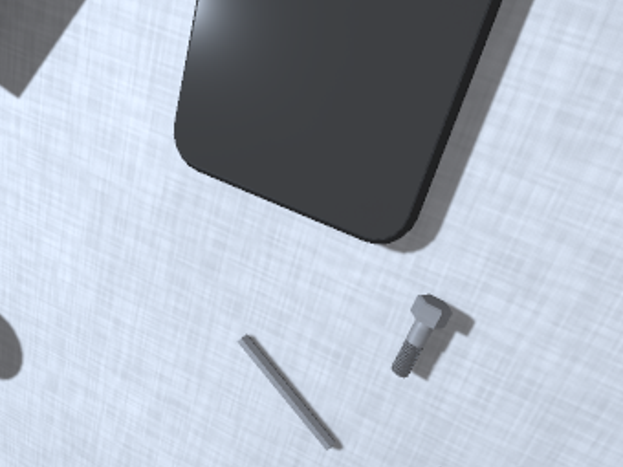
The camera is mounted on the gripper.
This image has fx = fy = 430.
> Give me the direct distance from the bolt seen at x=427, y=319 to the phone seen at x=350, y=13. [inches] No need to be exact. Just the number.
3
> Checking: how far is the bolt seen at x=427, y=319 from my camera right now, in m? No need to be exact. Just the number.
0.11
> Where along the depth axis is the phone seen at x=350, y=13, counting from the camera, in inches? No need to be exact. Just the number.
4
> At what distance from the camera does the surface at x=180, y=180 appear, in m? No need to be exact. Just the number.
0.15
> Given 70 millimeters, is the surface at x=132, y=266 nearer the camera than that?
no
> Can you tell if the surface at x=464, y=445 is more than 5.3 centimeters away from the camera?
yes
